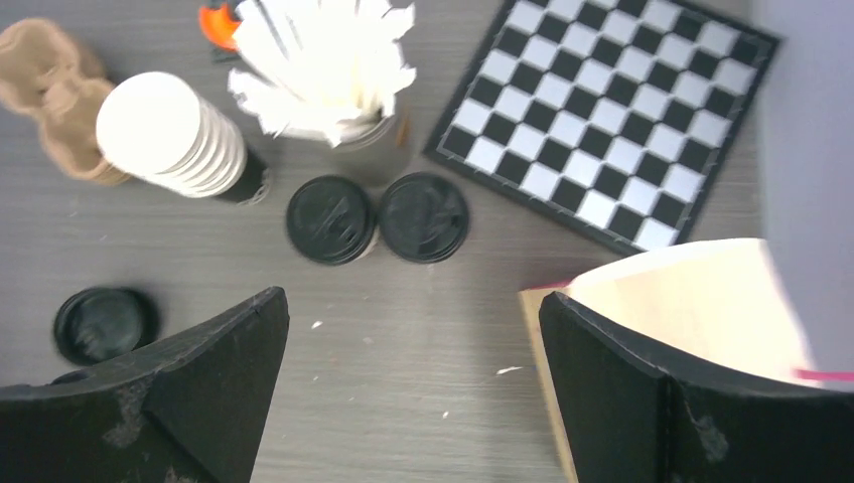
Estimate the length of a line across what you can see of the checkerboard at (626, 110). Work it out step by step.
Actual size ≈ 31.3 cm
Endpoints: (485, 42), (724, 158)
Size in the image = √((724 - 485)² + (158 - 42)²) = 266 px
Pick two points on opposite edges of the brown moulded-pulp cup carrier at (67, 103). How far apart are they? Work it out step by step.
Actual size ≈ 10.3 cm
Endpoints: (38, 129), (103, 71)
Size in the image = √((103 - 38)² + (129 - 71)²) = 87 px
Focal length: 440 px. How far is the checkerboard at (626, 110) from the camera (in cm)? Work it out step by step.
Distance = focal length · actual size / size in the image = 440 · 31.3 / 266 = 51.8 cm
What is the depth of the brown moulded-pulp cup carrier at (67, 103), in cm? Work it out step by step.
Distance = focal length · actual size / size in the image = 440 · 10.3 / 87 = 52.1 cm
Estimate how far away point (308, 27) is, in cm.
35.2
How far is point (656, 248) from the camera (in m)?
0.490
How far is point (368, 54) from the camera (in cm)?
33.9
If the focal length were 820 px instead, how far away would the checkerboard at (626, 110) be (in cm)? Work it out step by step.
Distance = focal length · actual size / size in the image = 820 · 31.3 / 266 = 96.5 cm
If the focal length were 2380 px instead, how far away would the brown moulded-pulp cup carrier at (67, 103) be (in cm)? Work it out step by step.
Distance = focal length · actual size / size in the image = 2380 · 10.3 / 87 = 281.8 cm
